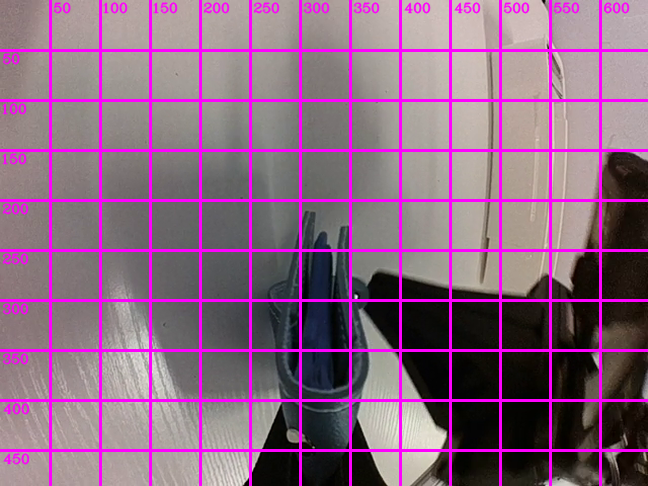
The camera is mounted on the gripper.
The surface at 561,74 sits 28 cm from the camera.
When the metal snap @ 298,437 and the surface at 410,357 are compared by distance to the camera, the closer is the metal snap @ 298,437.
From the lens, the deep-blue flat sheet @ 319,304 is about 7 cm away.
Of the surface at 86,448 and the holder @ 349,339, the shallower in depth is the holder @ 349,339.
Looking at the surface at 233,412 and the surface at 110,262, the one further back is the surface at 233,412.
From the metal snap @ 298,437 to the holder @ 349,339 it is 2 cm.
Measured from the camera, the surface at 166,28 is 10 cm away.
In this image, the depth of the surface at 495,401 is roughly 10 cm.
